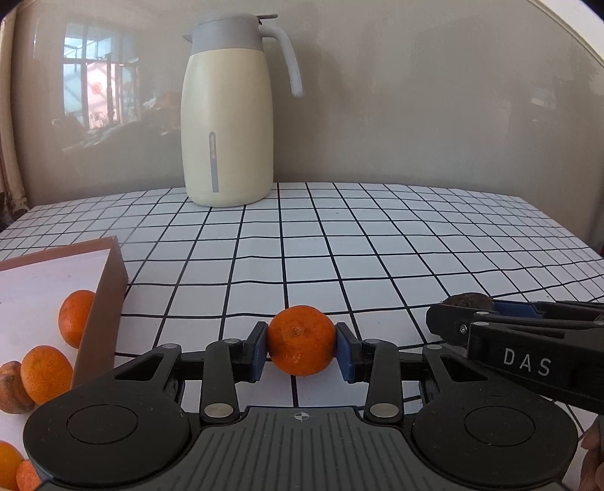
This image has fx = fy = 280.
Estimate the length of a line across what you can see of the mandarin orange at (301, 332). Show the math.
True span ≈ 3.7 cm
Edge pixels: (301, 305), (301, 376)
Apparent span = 376 − 305 = 71 px
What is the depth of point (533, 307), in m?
0.13
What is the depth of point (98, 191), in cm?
45.8
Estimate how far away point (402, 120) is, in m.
0.45
